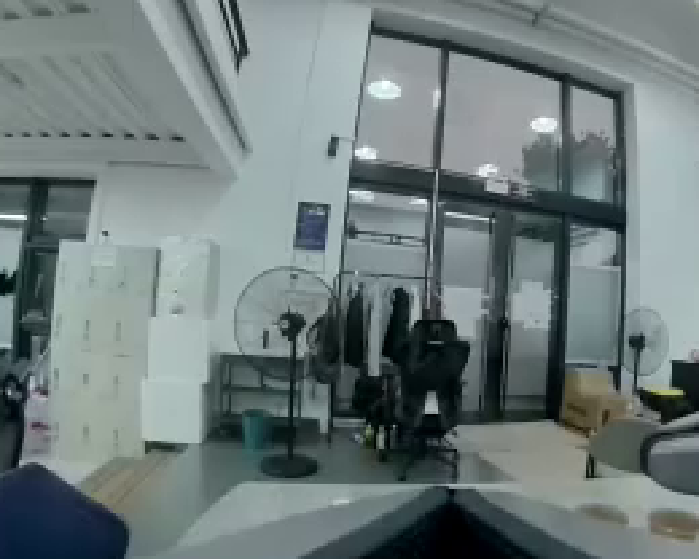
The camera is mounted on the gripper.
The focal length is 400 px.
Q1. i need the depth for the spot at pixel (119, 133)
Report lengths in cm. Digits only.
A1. 367

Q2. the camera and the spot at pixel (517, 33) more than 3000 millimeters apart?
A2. Yes

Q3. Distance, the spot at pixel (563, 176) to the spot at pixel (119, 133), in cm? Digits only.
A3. 481

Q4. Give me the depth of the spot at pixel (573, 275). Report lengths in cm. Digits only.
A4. 428

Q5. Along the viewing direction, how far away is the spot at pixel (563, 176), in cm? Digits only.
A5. 440

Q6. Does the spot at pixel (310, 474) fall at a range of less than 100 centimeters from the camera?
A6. No

